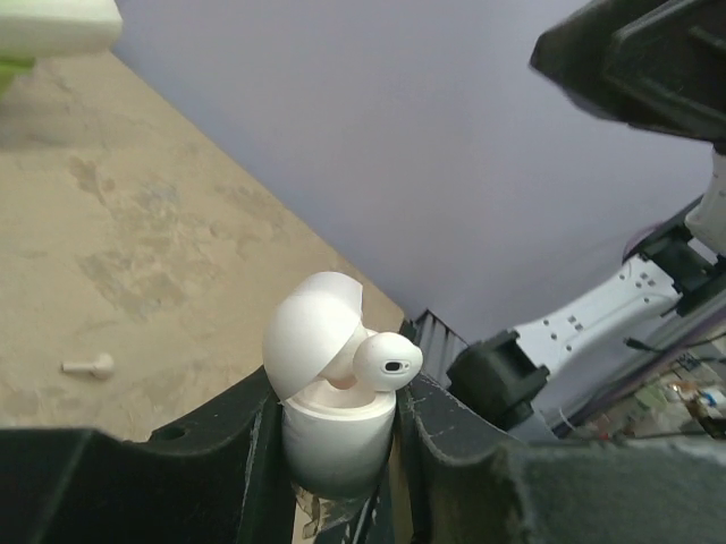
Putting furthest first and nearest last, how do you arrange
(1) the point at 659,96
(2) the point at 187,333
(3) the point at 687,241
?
(3) the point at 687,241 → (2) the point at 187,333 → (1) the point at 659,96

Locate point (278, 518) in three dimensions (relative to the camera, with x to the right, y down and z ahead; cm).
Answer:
(-1.8, 4.9, 8.8)

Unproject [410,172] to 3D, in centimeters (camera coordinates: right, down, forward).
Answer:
(6.4, -16.4, 70.6)

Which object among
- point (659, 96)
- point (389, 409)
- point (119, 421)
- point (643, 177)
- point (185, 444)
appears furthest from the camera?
point (643, 177)

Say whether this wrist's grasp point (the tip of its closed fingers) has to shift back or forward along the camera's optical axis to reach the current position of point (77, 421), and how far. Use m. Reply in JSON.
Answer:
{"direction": "forward", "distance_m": 0.133}

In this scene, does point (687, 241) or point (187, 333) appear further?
point (687, 241)

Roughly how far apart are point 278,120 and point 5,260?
0.484m

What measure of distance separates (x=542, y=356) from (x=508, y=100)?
1.276 ft

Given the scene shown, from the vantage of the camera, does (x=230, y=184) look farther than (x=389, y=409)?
Yes

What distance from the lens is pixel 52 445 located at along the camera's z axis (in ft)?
0.106

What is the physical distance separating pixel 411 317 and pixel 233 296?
383mm

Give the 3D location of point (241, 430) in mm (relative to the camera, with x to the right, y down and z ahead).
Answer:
(-21, 25, 72)

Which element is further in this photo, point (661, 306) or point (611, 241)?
point (611, 241)

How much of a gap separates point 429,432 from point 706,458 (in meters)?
0.044

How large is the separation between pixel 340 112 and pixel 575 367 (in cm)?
57.2

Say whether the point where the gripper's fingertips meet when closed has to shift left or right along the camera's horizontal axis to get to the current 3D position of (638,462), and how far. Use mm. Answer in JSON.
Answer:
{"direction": "right", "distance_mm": 28}

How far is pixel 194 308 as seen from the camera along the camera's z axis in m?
0.423

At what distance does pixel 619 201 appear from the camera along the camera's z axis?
644 millimetres

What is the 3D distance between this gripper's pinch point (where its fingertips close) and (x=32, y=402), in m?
0.244

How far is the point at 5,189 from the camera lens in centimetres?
37.5

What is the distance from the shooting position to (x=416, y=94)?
0.666 metres

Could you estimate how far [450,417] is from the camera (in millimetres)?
81

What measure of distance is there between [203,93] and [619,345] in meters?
0.807

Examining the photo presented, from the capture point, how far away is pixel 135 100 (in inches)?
25.49

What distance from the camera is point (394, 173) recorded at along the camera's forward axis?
0.712 m

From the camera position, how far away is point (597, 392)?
727mm

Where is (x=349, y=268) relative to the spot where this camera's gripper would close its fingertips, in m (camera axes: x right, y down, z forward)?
(-0.025, -0.037, 0.569)
